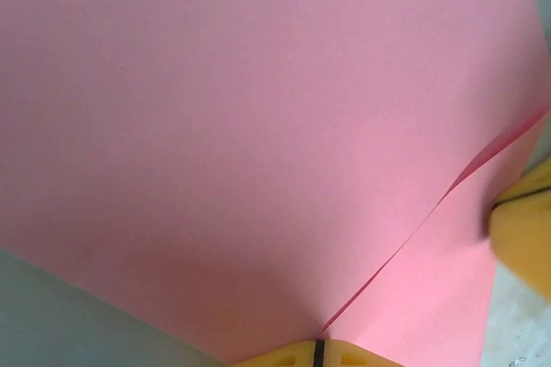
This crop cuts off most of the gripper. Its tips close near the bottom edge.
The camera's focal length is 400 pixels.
Q: need to line up on the paper at (249, 151), how much each way
I need it in m. Count right and down as positive.
A: (-0.012, -0.052)
Q: distance camera the paper at (249, 151)
I need it in m.
A: 0.068
